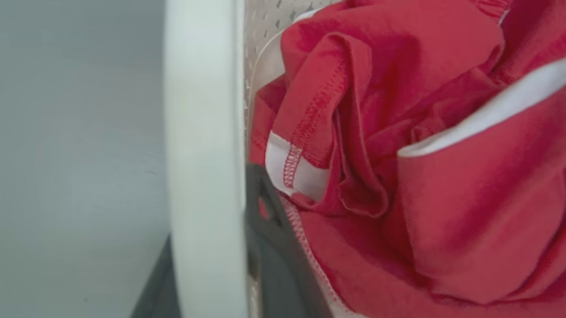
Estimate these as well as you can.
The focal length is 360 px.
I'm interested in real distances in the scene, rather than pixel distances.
Determine the distance from point (73, 127) to point (78, 91).

2.5 cm.

Estimate how far from the lens point (380, 46) is.
1. 7.5 cm
2. 15.3 cm
3. 3.7 cm

2

How far back from the lens is point (376, 53)?
1. 10.5 cm
2. 22.6 cm
3. 15.4 cm
4. 33.2 cm

3

Is point (78, 91) or point (308, 192) the nearer one?
1. point (78, 91)
2. point (308, 192)

2

how far away is point (134, 271) from point (9, 30)
1. 18.3 cm
2. 28.1 cm

1

Estimate the camera's range to point (134, 271).
1. 21.3 cm
2. 11.3 cm

1

Depth of point (73, 127) from the viewer?
1. 79.0 cm
2. 33.4 cm
3. 51.3 cm
4. 21.7 cm

4

